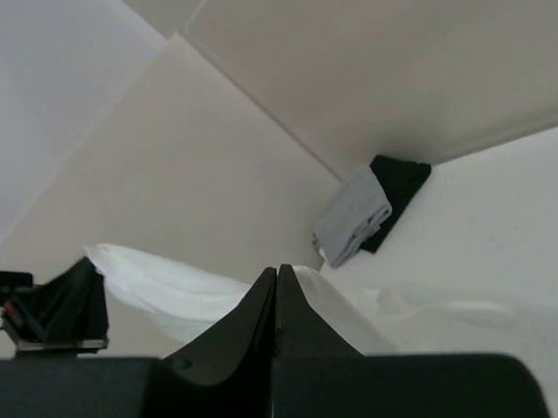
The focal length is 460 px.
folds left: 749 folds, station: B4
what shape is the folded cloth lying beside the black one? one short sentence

It's folded into a roughly rectangular bundle.

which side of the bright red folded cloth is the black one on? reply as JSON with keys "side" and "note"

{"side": "right", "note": "The folded cloth next to the black one is grey, not bright red."}

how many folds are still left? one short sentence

There are 749 folds left.

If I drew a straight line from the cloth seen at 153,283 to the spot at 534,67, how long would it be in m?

0.678m

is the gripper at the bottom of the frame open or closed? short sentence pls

The gripper looks closed, with its fingertips together.

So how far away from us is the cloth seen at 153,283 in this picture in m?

0.253m

